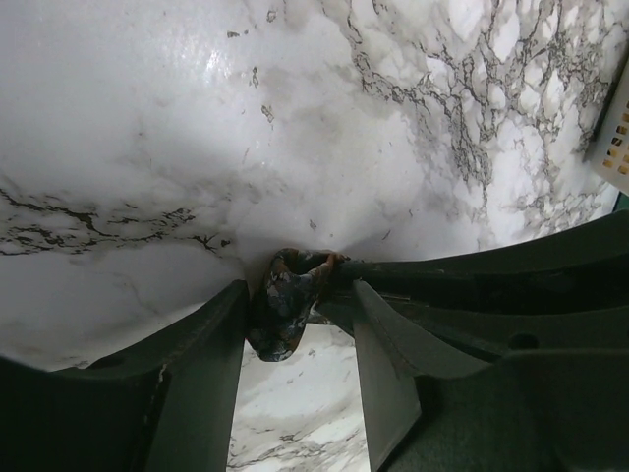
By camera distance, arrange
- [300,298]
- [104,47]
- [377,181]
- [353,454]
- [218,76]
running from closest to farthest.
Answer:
[104,47] → [218,76] → [300,298] → [377,181] → [353,454]

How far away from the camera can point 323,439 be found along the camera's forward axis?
0.275 metres

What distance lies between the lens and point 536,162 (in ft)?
0.953

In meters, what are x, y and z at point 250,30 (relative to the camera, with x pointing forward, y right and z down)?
(0.111, -0.020, -0.061)

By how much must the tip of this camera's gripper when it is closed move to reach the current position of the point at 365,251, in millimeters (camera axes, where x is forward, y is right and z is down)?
(51, 31, -13)

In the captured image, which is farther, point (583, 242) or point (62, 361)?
point (583, 242)

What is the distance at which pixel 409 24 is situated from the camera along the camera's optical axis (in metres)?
0.148

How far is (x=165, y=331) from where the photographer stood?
95 millimetres

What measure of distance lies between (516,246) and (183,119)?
5.40 inches

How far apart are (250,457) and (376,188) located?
16.9cm

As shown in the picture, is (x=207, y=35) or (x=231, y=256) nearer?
(x=207, y=35)

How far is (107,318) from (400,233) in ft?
0.483

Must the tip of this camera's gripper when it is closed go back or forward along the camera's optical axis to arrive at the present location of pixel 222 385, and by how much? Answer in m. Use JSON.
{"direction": "back", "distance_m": 0.042}

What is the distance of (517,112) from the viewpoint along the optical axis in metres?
0.236

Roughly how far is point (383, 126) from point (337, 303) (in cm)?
7.8

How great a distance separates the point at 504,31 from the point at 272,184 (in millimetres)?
146

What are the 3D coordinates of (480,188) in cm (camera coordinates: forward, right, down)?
(25.1, 10.6, -3.4)

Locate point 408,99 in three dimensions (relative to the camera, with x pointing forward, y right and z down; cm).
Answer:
(16.8, 4.0, -6.2)

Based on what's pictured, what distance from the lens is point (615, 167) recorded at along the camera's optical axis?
0.333 m

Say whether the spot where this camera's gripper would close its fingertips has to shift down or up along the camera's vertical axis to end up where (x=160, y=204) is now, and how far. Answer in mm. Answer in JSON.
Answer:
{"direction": "up", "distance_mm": 30}

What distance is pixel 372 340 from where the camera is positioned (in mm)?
98

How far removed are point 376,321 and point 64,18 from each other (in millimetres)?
102

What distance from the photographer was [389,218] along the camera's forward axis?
200 mm

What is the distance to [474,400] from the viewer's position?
45mm

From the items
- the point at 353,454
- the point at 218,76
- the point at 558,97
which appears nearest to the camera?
the point at 218,76

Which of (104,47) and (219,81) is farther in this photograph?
(219,81)

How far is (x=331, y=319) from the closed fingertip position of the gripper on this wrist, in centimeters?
3.0
